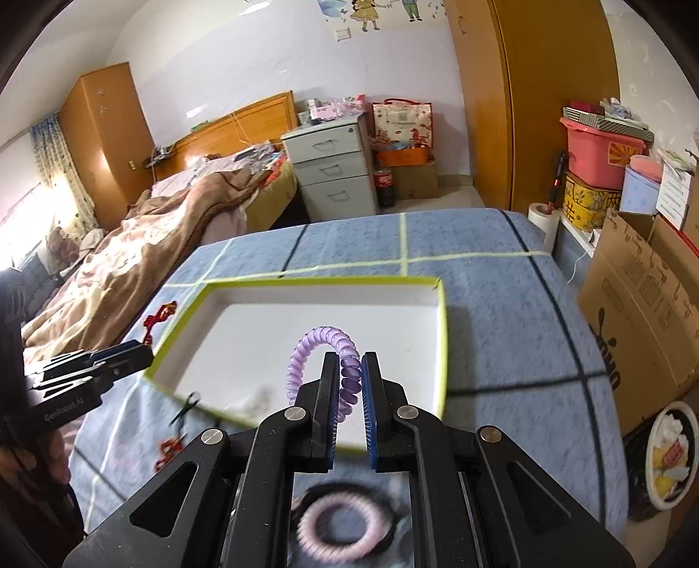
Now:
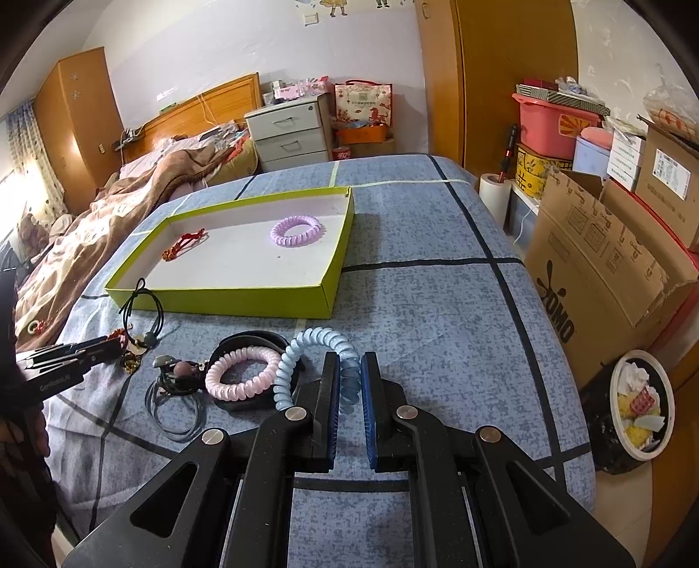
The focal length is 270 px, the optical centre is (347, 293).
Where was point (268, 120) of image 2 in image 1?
[306, 142]
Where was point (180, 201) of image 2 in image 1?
[221, 248]
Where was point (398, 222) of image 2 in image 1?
[490, 321]
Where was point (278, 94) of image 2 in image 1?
[314, 114]
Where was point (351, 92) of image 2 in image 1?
[389, 112]
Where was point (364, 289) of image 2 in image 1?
[464, 422]
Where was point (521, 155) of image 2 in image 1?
[570, 184]
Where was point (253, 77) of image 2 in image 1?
[287, 96]
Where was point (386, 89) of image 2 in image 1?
[426, 109]
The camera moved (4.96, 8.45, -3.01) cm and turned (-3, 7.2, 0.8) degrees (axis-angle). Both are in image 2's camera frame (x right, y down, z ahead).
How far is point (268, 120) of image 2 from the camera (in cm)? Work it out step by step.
Same point in image 1: (306, 142)
Lens distortion: too large to triangulate
Estimated depth ≈ 112.4 cm
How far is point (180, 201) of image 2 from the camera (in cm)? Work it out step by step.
Same point in image 1: (221, 248)
Lens distortion: too large to triangulate
Estimated depth ≈ 45.2 cm
